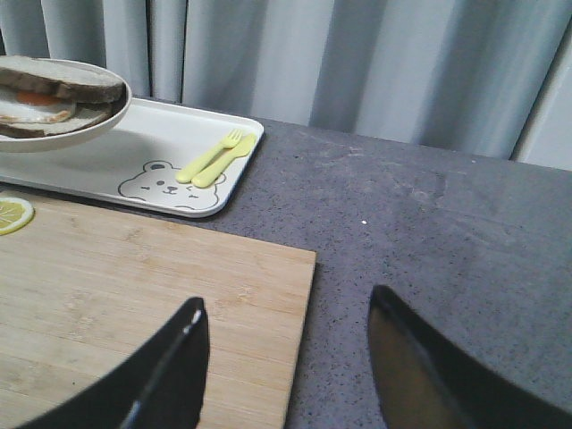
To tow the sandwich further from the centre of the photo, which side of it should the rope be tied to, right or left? left
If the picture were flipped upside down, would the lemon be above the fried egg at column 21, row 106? yes
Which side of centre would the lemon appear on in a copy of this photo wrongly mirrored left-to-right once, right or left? right
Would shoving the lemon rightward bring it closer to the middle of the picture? yes
